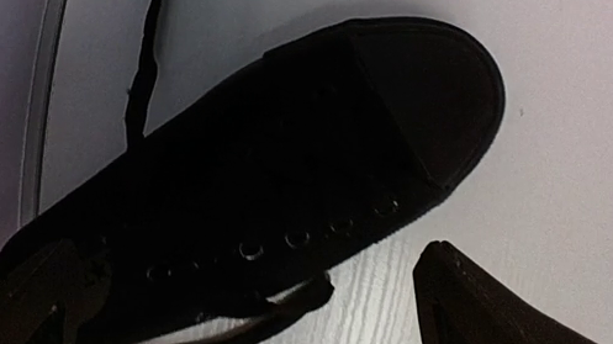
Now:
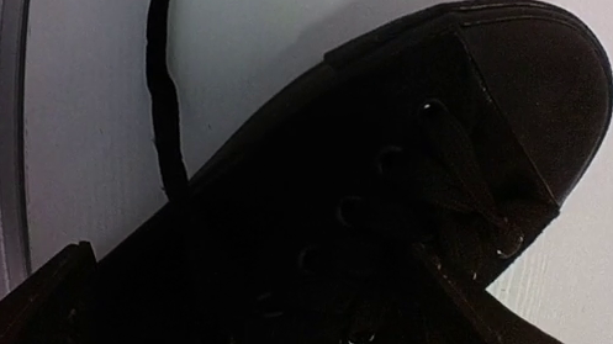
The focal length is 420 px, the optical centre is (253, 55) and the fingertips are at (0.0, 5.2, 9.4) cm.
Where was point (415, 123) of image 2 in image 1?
[310, 99]
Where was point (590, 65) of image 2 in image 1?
[473, 73]
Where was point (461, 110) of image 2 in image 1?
[347, 92]
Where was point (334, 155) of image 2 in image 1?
[252, 118]
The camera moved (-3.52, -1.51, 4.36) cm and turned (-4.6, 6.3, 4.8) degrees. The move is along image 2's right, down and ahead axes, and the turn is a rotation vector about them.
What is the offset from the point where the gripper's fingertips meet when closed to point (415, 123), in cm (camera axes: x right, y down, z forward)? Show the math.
In image 1: (310, 99)
Lens distortion: small
Corrected for the turn = (310, 99) rotated by (4.6, -6.3, -4.8) degrees = (265, 62)
Disparity in x = 265 - 415 = -150 px
Pixels from centre = 265 - 253 = 12 px
Depth = (focal length × move right - pixels from centre × move ahead) / disparity = (420 × (-3.52) - 12 × 4.36) / (-150) = (-1478.4 - 52.32) / (-150) = -1530.72 / (-150) = 10.2 cm
Right of the camera ≈ 4.2 cm
Down from the camera ≈ 1.8 cm
From the fingertips = (right, down, depth) - fingertips = (4.2, 1.8, 10.2) - (0.0, 5.2, 9.4) = (4.2, -3.4, 0.8) cm
If I closed now, would that point be between the fingertips? no
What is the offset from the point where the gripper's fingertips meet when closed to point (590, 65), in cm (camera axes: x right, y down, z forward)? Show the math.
In image 1: (473, 73)
Lens distortion: too large to triangulate
Depth ≈ 10.8 cm
Right of the camera ≈ 11.1 cm
Down from the camera ≈ 0.3 cm
From the fingertips = (right, down, depth) - fingertips = (11.1, 0.3, 10.8) - (0.0, 5.2, 9.4) = (11.1, -4.9, 1.4) cm
If I closed now, would that point be between the fingertips? no
